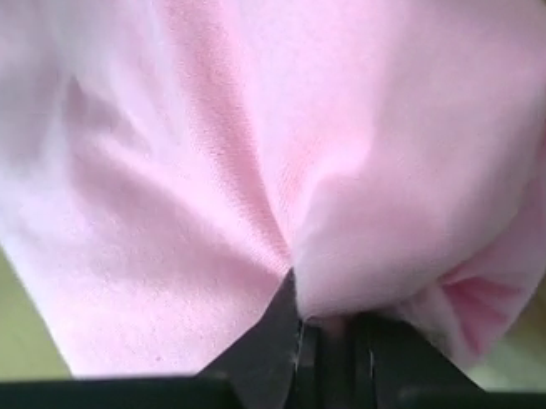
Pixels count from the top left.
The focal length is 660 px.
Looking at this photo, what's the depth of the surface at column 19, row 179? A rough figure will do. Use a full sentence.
The distance from the camera to the surface at column 19, row 179 is 22cm.
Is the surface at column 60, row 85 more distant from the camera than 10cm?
yes
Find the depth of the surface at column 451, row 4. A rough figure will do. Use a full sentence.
From the lens, the surface at column 451, row 4 is about 10cm away.
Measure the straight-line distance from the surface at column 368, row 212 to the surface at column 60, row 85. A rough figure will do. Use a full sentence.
The surface at column 368, row 212 and the surface at column 60, row 85 sit about 13cm from each other.
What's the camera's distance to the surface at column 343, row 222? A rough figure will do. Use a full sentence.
Relative to the camera, the surface at column 343, row 222 sits at a depth of 12cm.
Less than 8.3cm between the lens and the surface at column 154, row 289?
no
